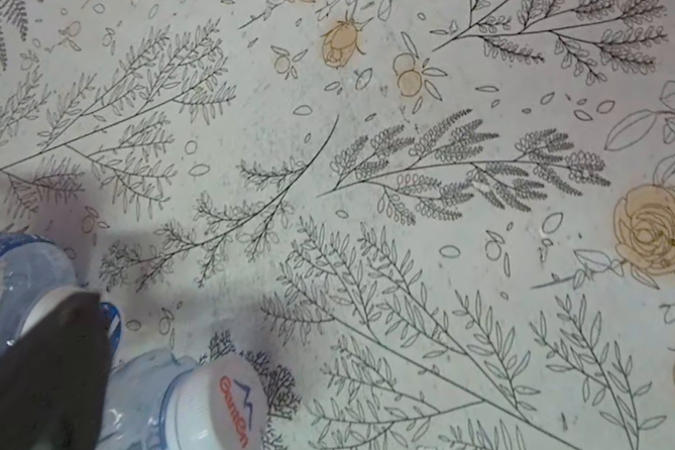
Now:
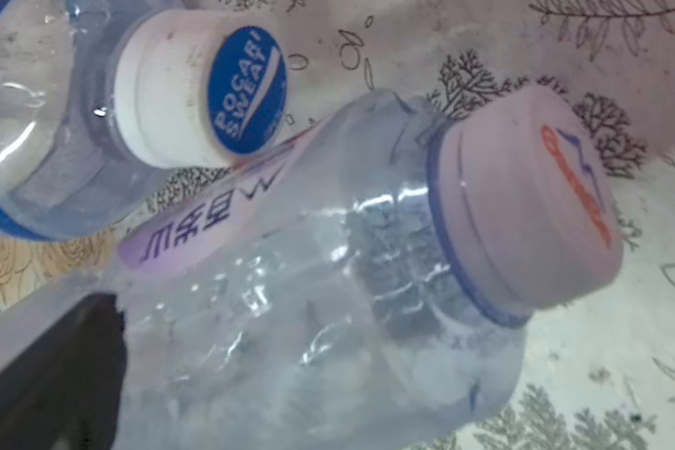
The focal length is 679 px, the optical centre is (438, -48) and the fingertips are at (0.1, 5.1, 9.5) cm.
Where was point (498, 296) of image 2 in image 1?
out of view
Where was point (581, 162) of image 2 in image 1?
[245, 400]
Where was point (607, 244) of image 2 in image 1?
[244, 446]
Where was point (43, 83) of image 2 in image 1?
out of view
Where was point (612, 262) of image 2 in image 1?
out of view
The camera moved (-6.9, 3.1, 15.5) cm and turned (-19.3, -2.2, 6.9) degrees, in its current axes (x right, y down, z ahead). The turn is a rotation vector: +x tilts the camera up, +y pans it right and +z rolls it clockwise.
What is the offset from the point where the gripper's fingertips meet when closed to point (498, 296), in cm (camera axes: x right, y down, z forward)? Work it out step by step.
Same point in image 1: out of view, so can't triangulate
Depth by eye ≈ 10.6 cm
Right of the camera ≈ 1.0 cm
Down from the camera ≈ 5.0 cm
From the fingertips = (right, down, depth) − fingertips = (1.0, 5.0, 10.6) − (0.1, 5.1, 9.5) = (0.9, -0.1, 1.1) cm
Between the fingers? maybe
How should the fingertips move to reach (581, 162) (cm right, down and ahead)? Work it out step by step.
Same point in image 1: (245, 400)
Lens distortion: small
With the camera's turn undone = (245, 400) rotated by (19.3, 2.2, -6.9) degrees = (333, 136)
Disparity in x = 333 − 581 = -248 px
Pixels from centre = 333 − 438 = -105 px
Depth = (focal length × move right − pixels from centre × move ahead) / disparity = (679 × (-6.9) − (-105) × 15.5) / (-248) = (-4685.1 − (-1627.5)) / (-248) = -3057.6 / (-248) = 12.3 cm
Right of the camera ≈ 2.6 cm
Down from the camera ≈ 3.6 cm
From the fingertips = (right, down, depth) − fingertips = (2.6, 3.6, 12.3) − (0.1, 5.1, 9.5) = (2.5, -1.5, 2.8) cm
Between the fingers? no
